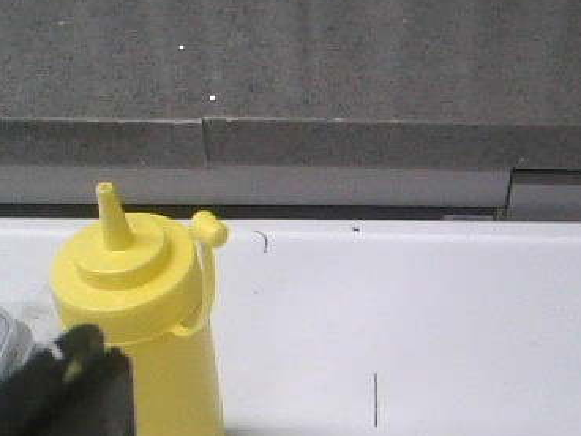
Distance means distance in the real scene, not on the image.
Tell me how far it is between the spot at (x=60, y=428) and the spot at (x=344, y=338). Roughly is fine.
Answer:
42cm
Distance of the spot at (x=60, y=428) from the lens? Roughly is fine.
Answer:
10cm
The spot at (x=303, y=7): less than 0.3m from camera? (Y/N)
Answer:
N
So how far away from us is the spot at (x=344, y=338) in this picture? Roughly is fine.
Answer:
51cm
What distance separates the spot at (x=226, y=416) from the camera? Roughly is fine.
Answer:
47cm
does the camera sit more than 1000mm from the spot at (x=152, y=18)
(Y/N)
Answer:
N
